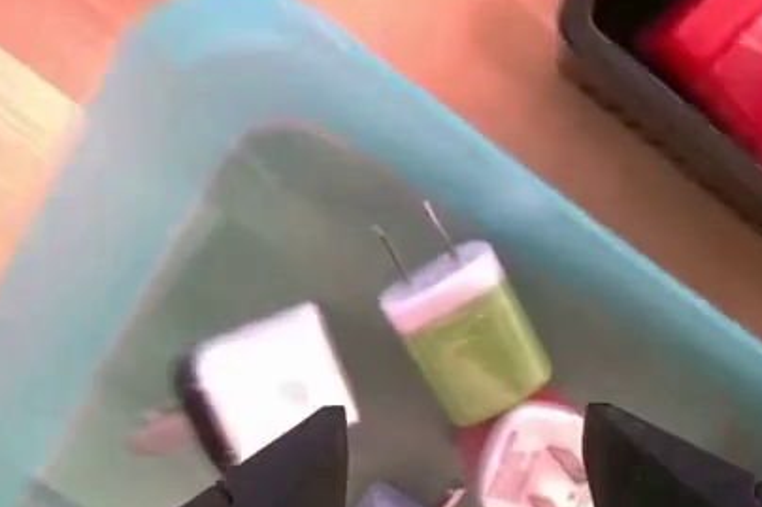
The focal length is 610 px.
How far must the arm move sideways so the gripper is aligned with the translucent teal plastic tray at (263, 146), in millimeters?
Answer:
Close to 50 mm to the left.
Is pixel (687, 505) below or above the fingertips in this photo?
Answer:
In the photo, pixel (687, 505) is below the fingertips.
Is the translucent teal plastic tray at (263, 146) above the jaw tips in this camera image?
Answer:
Yes.
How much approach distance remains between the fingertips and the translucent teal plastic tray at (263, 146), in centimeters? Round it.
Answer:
Still 6 cm.
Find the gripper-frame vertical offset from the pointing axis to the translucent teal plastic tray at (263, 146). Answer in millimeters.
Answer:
Move 43 mm up.
